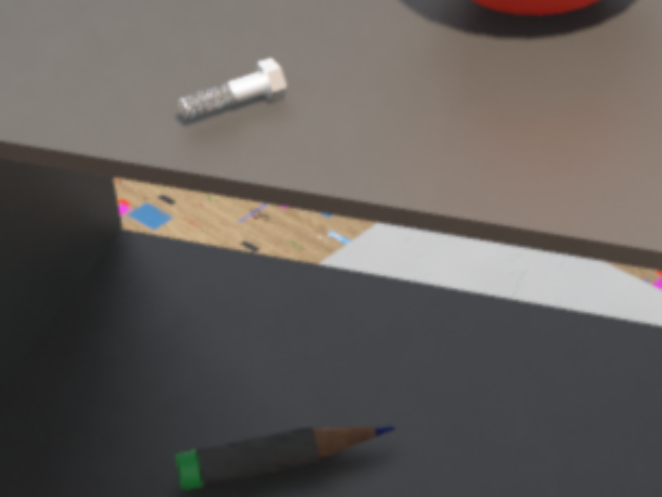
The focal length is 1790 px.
So is the marker near 268,454 further from the camera than 1 m, would you say? Answer in JSON.
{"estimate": false}
I need to know which is nearer the camera, the point at 118,228 or the bolt near 237,90. Answer in JSON.
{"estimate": "bolt near 237,90"}
The point at 22,150 is it farther from camera than the point at 116,378? Answer in JSON.
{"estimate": false}
Need to know the nearer one: the point at 495,90 or the point at 537,482. Answer in JSON.
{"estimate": "point at 495,90"}
what depth is the point at 380,389 at
Report lengths in meters. A rough figure will do. Answer in JSON.
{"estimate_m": 0.79}
What's the z-distance of the point at 385,218 from the camera, in meters? A rough figure will do. Answer in JSON.
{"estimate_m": 0.43}
Estimate how far the bolt near 237,90 lies from the marker near 268,454 in the physical scene. Report lengths in meters. A rough figure will do. Answer in JSON.
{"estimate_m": 0.31}
